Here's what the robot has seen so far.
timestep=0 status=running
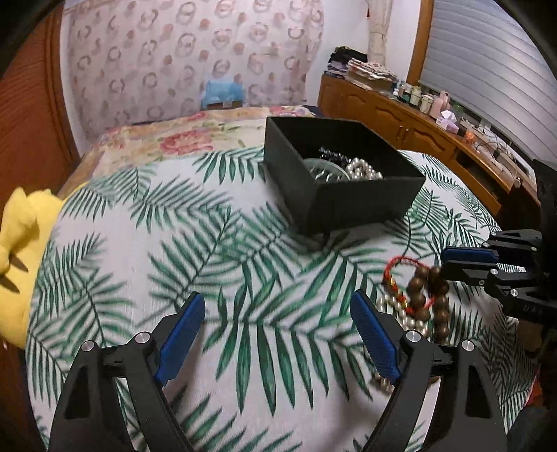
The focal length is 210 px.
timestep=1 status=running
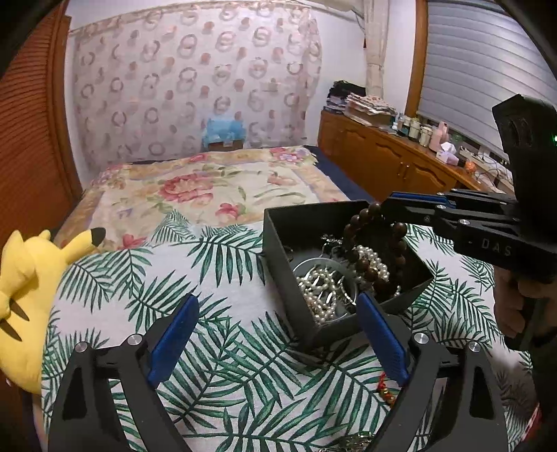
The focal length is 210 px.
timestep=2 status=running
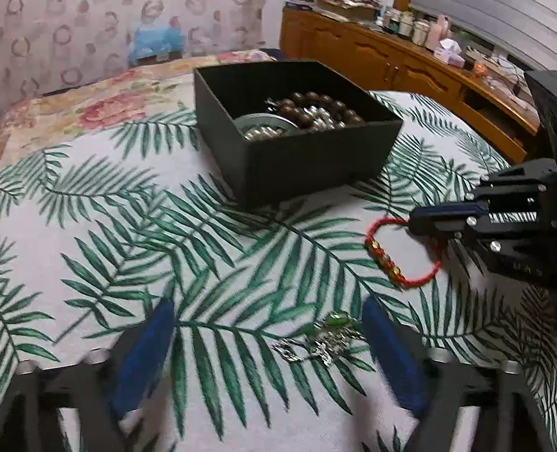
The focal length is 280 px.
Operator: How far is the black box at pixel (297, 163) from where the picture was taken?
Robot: Around 0.166 meters.
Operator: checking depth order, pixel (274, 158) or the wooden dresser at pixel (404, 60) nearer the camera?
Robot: Pixel (274, 158) is in front.
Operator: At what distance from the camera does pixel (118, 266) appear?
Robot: 0.143 meters from the camera.
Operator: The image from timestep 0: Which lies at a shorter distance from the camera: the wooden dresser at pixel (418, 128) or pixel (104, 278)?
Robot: Pixel (104, 278), I think.
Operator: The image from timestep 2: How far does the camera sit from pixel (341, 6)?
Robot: About 1.264 meters.
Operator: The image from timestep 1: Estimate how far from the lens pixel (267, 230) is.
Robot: That's 0.203 meters.
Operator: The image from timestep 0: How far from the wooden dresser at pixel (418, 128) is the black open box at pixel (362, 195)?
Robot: Around 1.351 meters.
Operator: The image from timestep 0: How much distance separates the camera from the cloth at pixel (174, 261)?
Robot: Roughly 0.149 meters.
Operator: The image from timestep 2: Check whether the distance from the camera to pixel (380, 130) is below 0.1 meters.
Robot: no
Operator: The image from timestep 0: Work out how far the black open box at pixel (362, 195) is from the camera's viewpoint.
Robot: Looks like 0.155 meters.
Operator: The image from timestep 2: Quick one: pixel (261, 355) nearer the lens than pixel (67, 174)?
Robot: yes
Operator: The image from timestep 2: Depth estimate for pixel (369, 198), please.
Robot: Close to 0.206 meters.
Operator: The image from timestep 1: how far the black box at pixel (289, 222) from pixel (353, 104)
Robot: It's about 1.761 meters.
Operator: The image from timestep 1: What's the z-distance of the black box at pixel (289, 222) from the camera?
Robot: 0.222 meters.
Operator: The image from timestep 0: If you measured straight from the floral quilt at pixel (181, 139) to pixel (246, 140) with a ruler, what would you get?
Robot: Roughly 0.320 meters in a straight line.
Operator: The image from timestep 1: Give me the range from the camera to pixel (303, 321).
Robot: Estimated at 0.144 meters.
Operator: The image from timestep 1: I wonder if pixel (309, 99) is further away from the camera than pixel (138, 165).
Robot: yes
